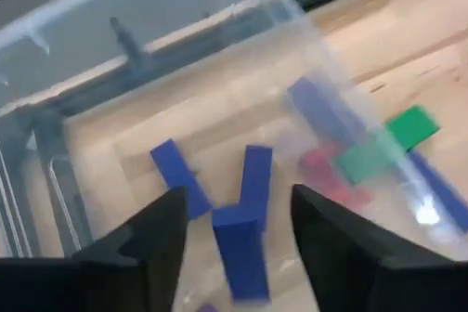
Q1. Pushing the green block at pixel (368, 158) in a straight line until it touches the blue block at pixel (166, 154): which way does the green block at pixel (368, 158) travel in the camera's view, right or left?
a. left b. right
A1. a

Q2. Sideways bump of the green block at pixel (368, 158) with the gripper: leading edge is right or left, camera view?
a. left b. right
A2. b

Q3. Is the gripper's right side, from the camera's view, the side facing the blue block at pixel (166, 154)?
a. no b. yes
A3. a

